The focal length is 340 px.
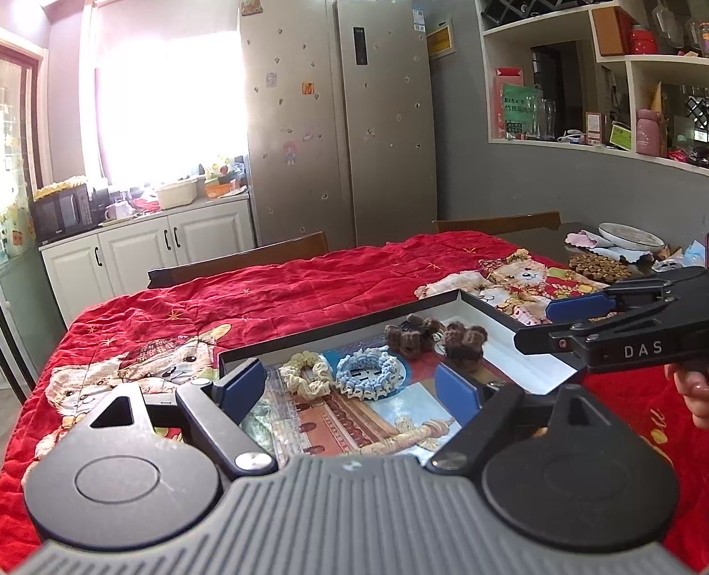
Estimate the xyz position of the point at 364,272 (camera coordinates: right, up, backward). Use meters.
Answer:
(0.018, 0.028, -0.615)

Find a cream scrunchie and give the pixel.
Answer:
[307,372]

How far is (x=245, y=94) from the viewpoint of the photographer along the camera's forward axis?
3.883 ft

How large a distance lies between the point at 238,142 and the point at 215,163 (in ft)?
0.849

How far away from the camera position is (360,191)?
1511mm

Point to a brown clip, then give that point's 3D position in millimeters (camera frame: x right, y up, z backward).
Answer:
(409, 332), at (59, -49, -356)

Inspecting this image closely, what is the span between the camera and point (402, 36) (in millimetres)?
1292

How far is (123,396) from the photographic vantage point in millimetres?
81

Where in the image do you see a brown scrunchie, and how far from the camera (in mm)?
(463, 340), 310 mm

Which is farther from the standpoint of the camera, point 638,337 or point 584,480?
point 638,337

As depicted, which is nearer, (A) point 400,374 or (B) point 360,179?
(A) point 400,374

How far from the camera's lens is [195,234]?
1651mm

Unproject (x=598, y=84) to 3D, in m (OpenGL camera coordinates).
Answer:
(1.557, 1.287, -1.410)

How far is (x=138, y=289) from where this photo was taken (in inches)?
63.89

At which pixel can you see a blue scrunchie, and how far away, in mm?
(368, 373), 346 mm

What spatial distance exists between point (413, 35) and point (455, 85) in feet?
1.106

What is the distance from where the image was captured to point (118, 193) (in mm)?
1627

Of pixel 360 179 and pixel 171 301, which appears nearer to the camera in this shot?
pixel 171 301

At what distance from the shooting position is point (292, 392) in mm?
307

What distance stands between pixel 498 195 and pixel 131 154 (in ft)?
7.177

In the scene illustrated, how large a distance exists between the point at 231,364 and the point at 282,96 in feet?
4.195
